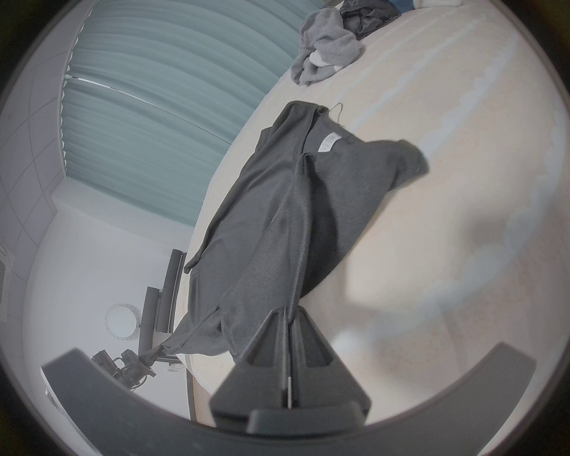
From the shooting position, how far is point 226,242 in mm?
285

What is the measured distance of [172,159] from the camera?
1422 mm

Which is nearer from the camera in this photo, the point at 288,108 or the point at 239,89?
the point at 288,108

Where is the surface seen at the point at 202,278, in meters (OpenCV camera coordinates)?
(-0.214, 0.131, 0.360)

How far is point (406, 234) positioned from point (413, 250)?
10 millimetres

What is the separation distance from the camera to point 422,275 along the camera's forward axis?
0.197ft

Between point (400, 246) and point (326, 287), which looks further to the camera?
point (326, 287)

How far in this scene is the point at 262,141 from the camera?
0.959ft

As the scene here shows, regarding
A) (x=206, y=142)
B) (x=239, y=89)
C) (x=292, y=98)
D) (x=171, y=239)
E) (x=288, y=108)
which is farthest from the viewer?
(x=171, y=239)

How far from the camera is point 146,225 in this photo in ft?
6.049

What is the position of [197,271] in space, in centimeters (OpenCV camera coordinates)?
(-26.9, 13.4, 42.9)

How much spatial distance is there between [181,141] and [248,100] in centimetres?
80.7

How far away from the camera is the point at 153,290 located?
1.557 m

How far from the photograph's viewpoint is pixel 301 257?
0.329ft

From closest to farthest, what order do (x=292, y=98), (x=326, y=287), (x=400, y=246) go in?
(x=400, y=246), (x=326, y=287), (x=292, y=98)

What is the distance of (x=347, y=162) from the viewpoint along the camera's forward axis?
105 mm

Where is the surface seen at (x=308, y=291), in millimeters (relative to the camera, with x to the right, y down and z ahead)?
(18, 48, 110)

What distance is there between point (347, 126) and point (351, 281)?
0.492 feet

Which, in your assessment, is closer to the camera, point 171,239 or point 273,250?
point 273,250

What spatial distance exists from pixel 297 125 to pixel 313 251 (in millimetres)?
205

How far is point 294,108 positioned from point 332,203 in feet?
0.623

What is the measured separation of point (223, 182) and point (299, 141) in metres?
0.522

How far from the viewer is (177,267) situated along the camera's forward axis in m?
1.918
